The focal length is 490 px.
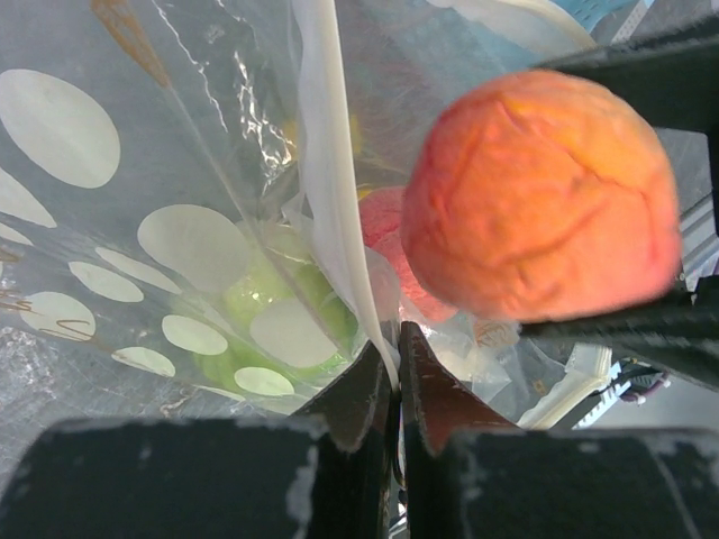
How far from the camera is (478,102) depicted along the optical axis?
0.363 feet

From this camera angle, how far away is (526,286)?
11.0cm

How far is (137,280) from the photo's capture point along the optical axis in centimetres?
27.9

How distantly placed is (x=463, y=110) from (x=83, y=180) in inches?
9.00

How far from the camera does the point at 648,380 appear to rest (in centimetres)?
50.5

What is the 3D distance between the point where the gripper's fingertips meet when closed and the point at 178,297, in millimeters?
171

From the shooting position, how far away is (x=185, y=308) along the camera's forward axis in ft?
0.911

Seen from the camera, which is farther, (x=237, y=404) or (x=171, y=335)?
(x=237, y=404)

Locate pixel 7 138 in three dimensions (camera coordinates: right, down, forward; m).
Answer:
(-0.172, -0.064, 0.254)

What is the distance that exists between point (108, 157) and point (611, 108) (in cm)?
25.2

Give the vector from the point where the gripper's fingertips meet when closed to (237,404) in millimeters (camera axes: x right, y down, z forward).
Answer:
(-89, 68, 169)

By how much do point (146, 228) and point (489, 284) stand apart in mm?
222

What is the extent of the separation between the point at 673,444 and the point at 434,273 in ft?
0.308

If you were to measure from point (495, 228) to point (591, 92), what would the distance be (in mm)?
38

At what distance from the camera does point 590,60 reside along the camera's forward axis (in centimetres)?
11.5

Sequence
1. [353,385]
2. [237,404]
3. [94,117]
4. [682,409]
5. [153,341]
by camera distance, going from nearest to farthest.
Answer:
[353,385]
[94,117]
[153,341]
[237,404]
[682,409]

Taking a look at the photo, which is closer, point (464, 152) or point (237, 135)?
point (464, 152)

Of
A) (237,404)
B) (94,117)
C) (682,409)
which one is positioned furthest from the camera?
(682,409)

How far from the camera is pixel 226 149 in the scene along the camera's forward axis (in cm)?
28.2

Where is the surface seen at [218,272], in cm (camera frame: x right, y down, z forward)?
(-7.6, 0.2, 27.4)

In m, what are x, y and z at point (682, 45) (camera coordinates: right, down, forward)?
(0.074, -0.052, 0.105)

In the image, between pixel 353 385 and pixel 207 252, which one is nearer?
pixel 353 385

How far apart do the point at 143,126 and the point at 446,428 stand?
258 millimetres

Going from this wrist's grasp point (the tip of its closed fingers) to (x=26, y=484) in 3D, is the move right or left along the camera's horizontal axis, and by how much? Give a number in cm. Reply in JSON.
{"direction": "left", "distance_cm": 3.4}

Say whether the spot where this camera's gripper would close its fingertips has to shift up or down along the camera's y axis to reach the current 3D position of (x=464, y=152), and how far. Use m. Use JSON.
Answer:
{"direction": "up", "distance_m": 0.046}

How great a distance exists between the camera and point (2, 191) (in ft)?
0.840

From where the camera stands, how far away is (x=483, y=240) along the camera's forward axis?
111 mm
